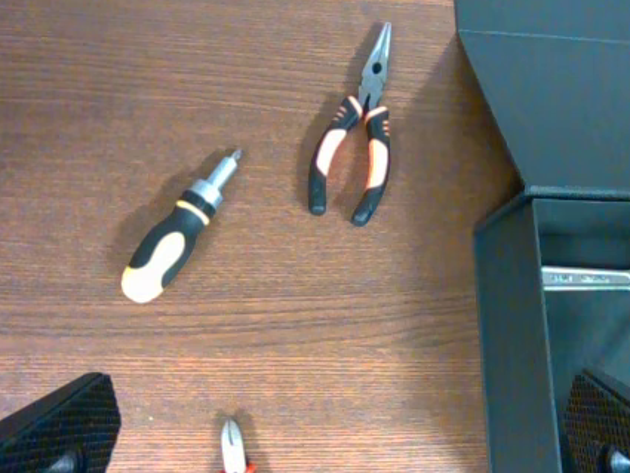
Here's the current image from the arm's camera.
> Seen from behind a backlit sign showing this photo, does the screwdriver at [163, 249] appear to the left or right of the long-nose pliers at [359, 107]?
Right.
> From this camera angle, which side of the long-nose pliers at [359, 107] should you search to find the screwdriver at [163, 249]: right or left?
Left.
